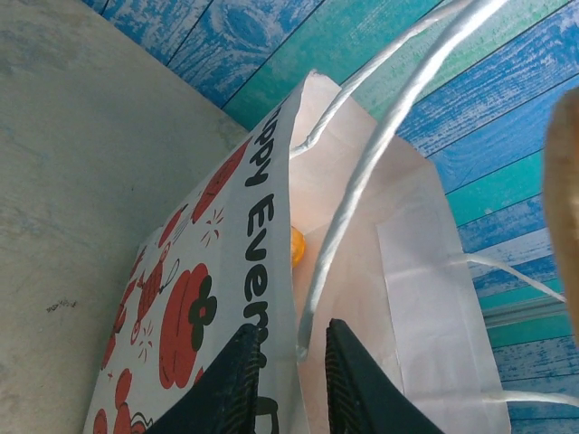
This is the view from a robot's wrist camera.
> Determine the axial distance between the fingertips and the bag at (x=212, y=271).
58 millimetres
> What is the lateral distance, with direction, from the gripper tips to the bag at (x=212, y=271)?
left by 36 millimetres
